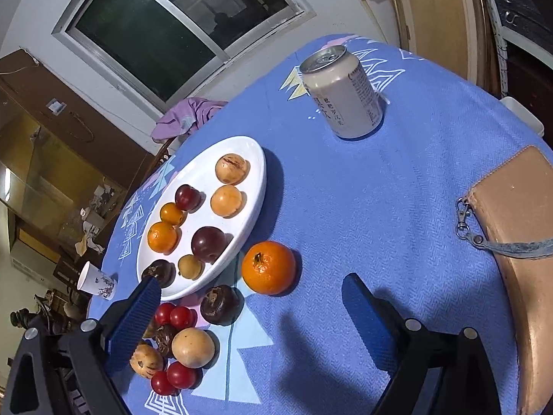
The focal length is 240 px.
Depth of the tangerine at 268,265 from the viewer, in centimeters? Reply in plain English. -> Relative to the camera, the tangerine at 268,265 sits at a depth of 17.4 cm.
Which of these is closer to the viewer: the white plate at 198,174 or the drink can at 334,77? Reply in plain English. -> Of the white plate at 198,174 and the drink can at 334,77, the camera is closer to the drink can.
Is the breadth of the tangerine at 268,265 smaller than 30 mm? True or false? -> false
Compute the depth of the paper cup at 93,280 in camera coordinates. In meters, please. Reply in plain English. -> The z-distance from the camera to the paper cup at 93,280 is 0.404 m.
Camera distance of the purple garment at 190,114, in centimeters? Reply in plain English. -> From the viewpoint of this photo, the purple garment at 190,114 is 103.5 cm away.
